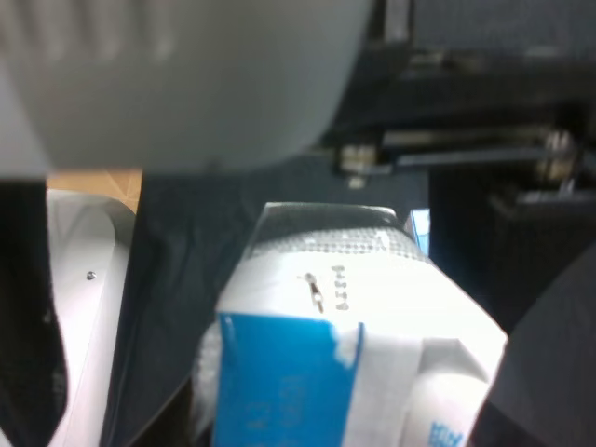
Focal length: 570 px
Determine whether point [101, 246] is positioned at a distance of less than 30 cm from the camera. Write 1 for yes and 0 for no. 0
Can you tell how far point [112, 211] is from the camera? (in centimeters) about 53.3 cm
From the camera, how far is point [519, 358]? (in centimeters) about 41.1 cm
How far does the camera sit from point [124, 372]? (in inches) about 15.5 in
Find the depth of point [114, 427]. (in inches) about 15.0 in
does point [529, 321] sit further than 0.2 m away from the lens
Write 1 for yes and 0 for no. 1
